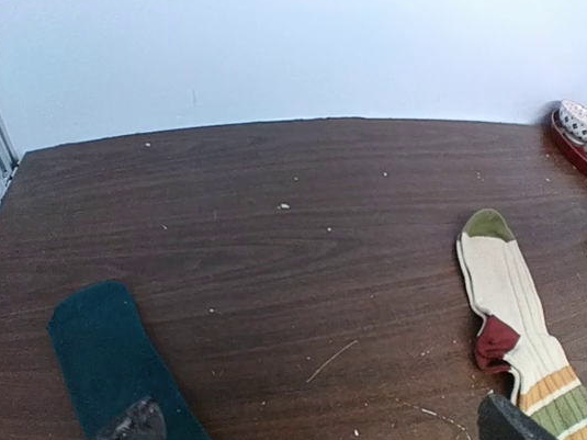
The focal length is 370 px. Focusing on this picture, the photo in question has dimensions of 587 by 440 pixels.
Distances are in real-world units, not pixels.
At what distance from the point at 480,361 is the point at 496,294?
0.258 ft

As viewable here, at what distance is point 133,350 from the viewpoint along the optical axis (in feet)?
0.843

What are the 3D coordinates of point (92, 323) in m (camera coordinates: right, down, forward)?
(-0.168, 0.083, 0.268)

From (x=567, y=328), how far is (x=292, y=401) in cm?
28.9

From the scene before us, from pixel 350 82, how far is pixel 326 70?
0.043 m

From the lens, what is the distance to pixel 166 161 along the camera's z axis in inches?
17.28

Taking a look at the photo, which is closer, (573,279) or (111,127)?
(573,279)

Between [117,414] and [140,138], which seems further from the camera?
[140,138]

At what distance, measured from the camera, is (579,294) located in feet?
1.073

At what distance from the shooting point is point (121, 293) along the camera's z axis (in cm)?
29.0

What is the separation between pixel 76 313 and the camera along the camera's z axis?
0.273 metres

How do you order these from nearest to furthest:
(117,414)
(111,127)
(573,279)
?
(117,414), (573,279), (111,127)

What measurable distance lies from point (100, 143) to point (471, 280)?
19.52 inches

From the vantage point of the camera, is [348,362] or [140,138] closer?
[348,362]

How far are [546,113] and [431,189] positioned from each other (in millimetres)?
439

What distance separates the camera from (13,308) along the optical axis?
280 mm

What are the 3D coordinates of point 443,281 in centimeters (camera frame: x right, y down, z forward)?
(14.6, 6.0, 33.5)

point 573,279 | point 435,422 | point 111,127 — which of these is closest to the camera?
point 435,422

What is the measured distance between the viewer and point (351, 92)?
0.518 metres

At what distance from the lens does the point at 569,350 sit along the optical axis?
27.9cm

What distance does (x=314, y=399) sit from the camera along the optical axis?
253mm

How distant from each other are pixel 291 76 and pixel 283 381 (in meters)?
0.388

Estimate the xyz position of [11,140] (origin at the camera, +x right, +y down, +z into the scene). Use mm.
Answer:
(-423, -120, 435)
